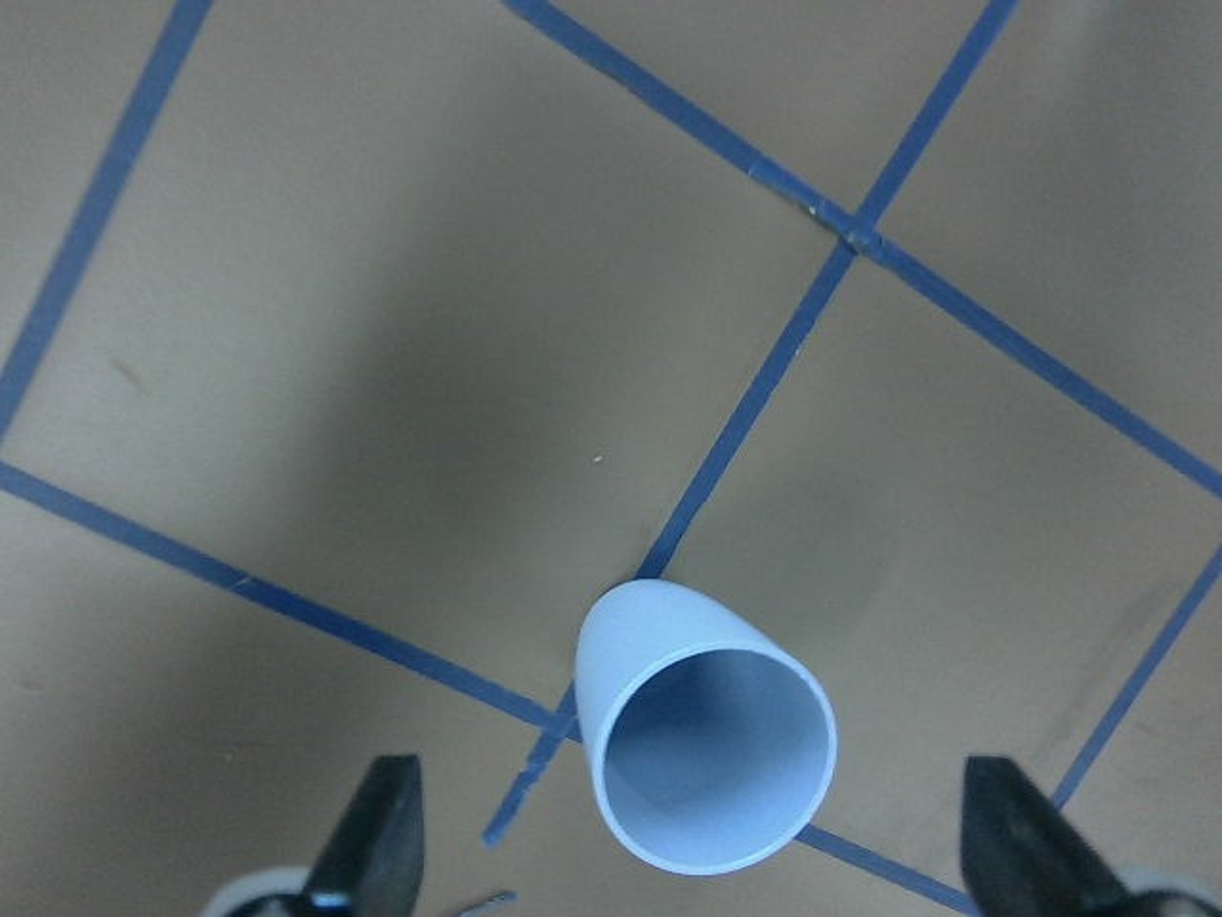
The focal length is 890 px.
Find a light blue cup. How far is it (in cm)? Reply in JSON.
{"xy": [707, 725], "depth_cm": 35.6}
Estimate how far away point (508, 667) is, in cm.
37.2
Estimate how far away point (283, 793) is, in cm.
36.7
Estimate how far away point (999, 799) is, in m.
0.131
